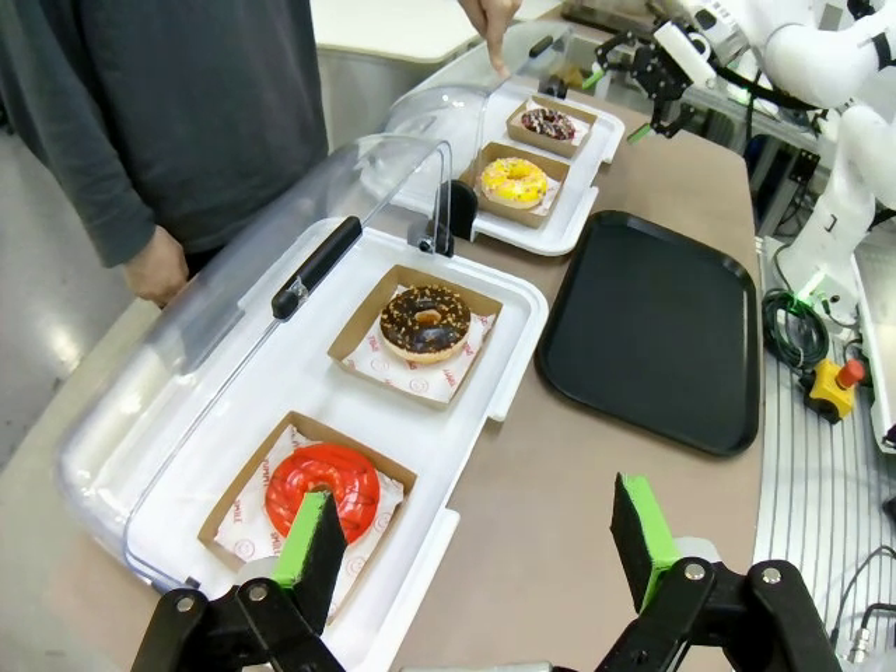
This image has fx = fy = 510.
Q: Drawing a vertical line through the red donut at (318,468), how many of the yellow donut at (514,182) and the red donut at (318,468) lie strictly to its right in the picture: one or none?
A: one
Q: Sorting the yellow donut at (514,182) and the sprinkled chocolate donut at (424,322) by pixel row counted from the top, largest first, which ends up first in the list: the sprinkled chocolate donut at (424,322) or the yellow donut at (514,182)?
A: the sprinkled chocolate donut
